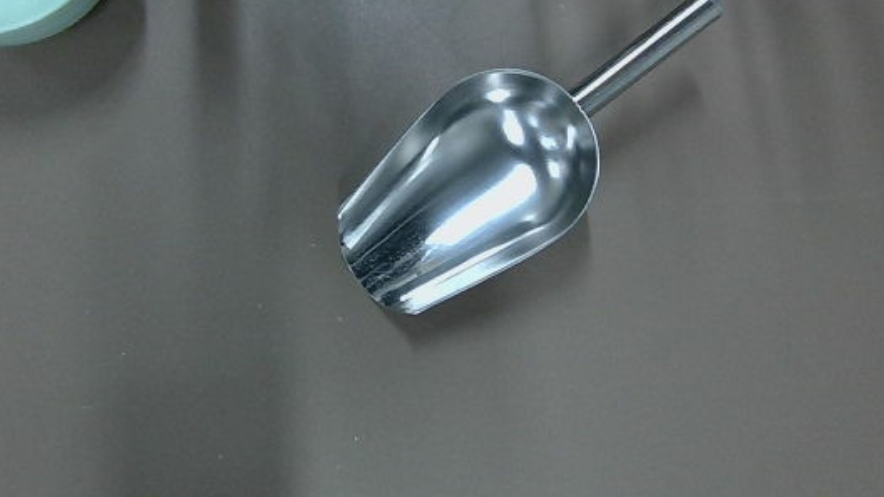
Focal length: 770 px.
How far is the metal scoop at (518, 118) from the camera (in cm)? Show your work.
Physical size ≈ 8.7 cm
Edges: (479, 74), (590, 197)
Size in pixels = sqrt((590 - 479)^2 + (197 - 74)^2) = 166 px
Distance = focal length * physical size / size in pixels = 770 * 8.7 / 166 = 40.4 cm
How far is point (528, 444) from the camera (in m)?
0.41
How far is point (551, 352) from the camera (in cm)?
42.3
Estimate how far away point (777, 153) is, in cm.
45.3
